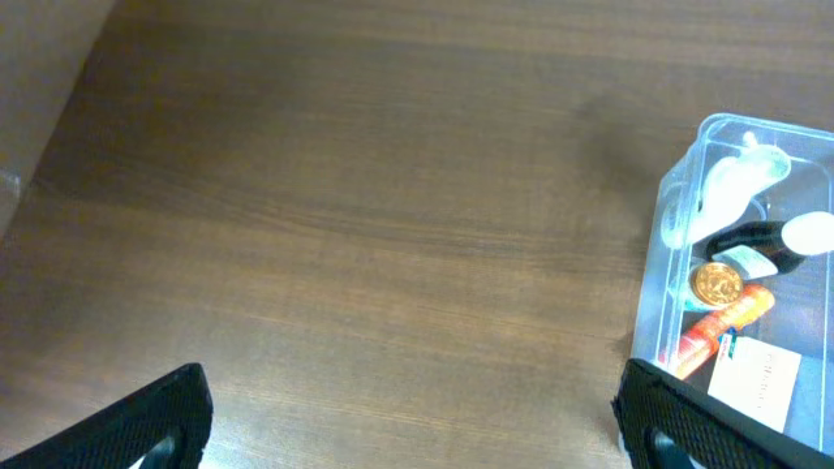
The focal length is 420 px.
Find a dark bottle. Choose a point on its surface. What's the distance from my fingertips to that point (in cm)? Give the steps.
Where the fingertips would meet: pixel (414, 384), depth ~ 9.5 cm
Dark bottle: pixel (762, 248), depth ~ 35.7 cm
Forward = object depth - fingertip depth = 35.7 - 9.5 = 26.2 cm
Right of the fingertips ~ 29.4 cm
Down from the fingertips ~ -2.2 cm
Straight-line distance = sqrt(forward**2 + right**2 + down**2) = sqrt(26.2**2 + 29.4**2 + (-2.2)**2) = 39.4 cm
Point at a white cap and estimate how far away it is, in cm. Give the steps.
Position in the image: (809, 229)
Edges: (807, 213), (807, 254)
Size in pixels = 254 - 213 = 41 px
Real size ~ 3.3 cm
Depth = focal length * real size / size in pixels = 420 * 3.3 / 41 = 33.8 cm
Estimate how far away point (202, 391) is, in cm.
9.4
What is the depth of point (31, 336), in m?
0.467
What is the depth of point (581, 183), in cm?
46.7
